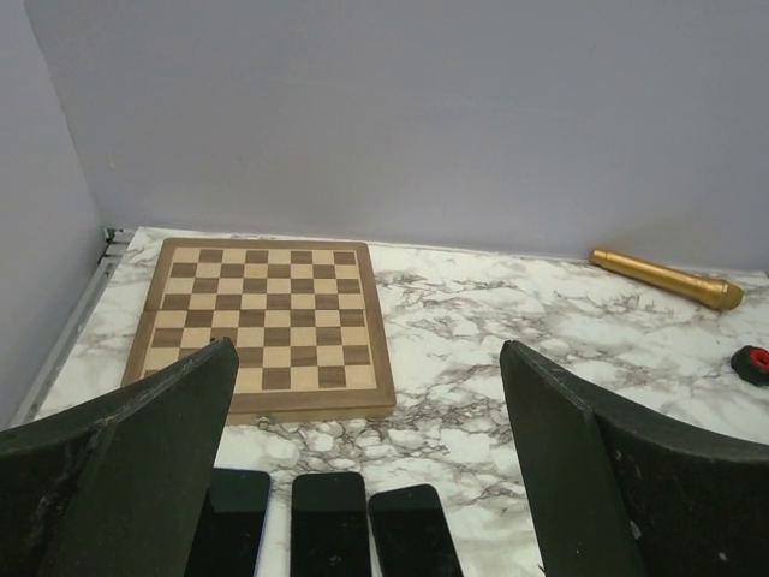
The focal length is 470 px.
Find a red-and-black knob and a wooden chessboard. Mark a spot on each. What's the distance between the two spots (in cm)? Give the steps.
Red-and-black knob: pixel (746, 363), depth: about 64.9 cm
Wooden chessboard: pixel (294, 305), depth: about 60.0 cm
Gap in the image plane: about 62.4 cm
Depth gap = 64.9 - 60.0 = 4.9 cm
Distance = sqrt(gap in the image plane^2 + depth gap^2) = sqrt(62.4^2 + 4.9^2) = 62.6 cm
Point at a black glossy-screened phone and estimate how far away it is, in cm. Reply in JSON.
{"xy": [231, 522], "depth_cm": 41.9}
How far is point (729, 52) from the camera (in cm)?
59.4
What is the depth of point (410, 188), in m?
0.70
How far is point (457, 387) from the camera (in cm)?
57.7
